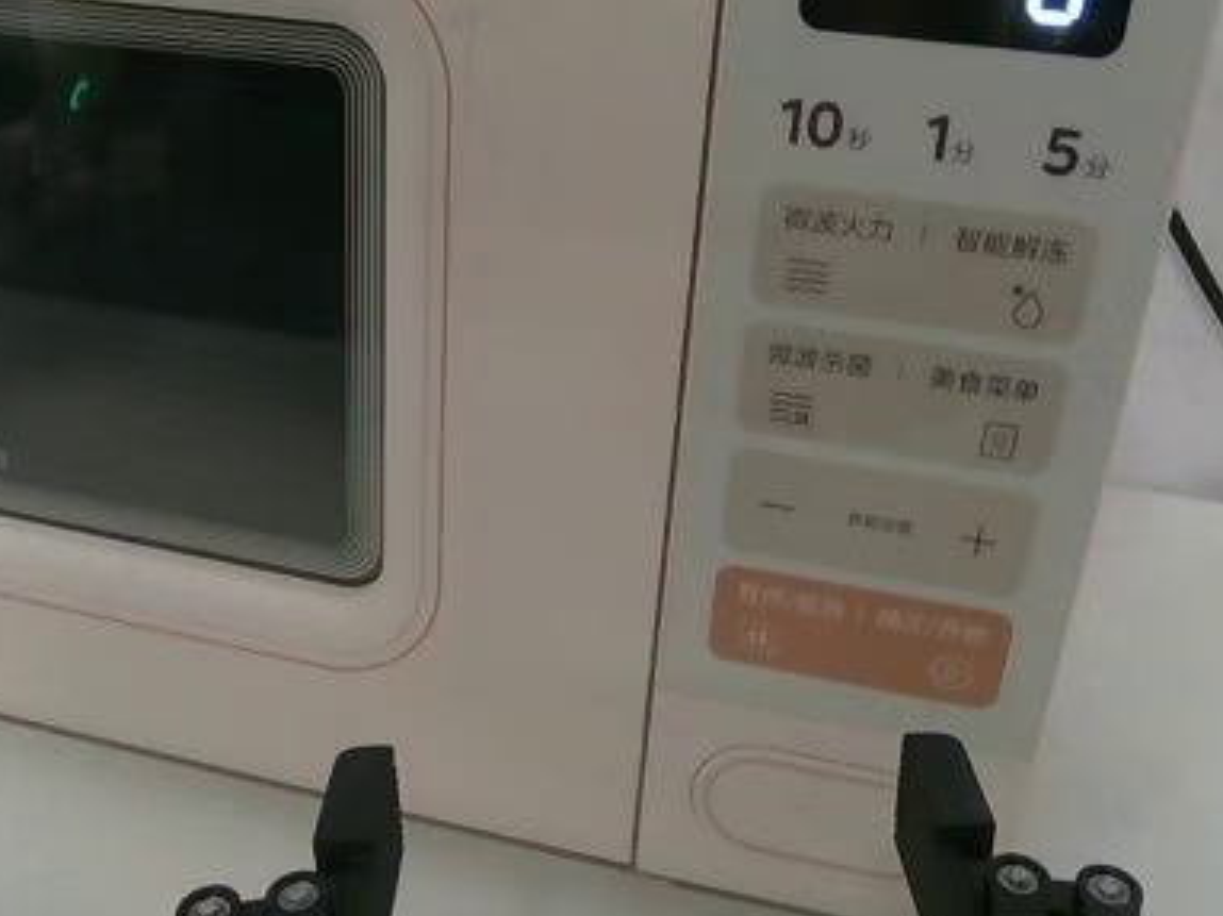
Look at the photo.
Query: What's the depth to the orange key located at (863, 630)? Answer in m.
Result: 0.257 metres
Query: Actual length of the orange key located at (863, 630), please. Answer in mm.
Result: 59 millimetres
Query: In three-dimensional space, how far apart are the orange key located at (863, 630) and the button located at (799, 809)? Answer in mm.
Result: 49 millimetres
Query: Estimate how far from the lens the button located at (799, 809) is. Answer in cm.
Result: 27.7 centimetres
